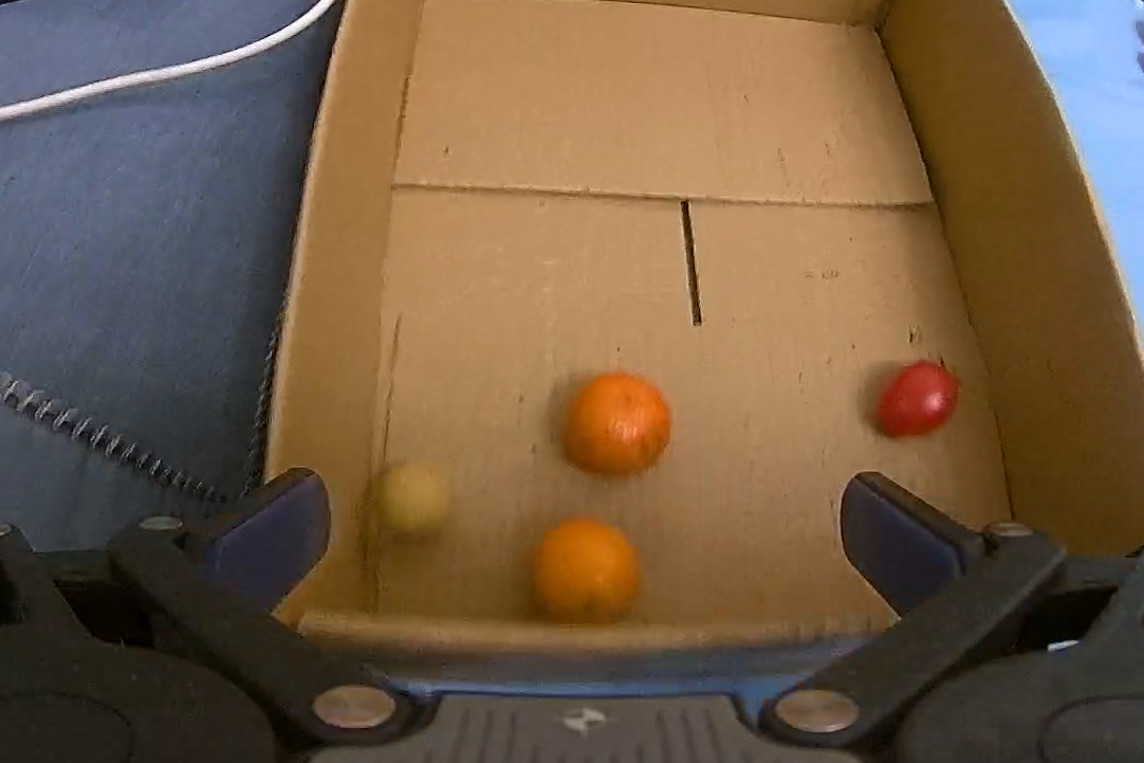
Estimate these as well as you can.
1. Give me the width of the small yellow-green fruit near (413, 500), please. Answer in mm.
27 mm
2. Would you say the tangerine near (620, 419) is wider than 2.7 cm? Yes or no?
Yes
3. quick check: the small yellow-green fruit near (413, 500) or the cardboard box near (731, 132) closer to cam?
The small yellow-green fruit
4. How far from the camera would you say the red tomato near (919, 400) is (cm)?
29.5 cm
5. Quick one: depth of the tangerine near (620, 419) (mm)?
273 mm
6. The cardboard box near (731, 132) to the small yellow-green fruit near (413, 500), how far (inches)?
9.1 in
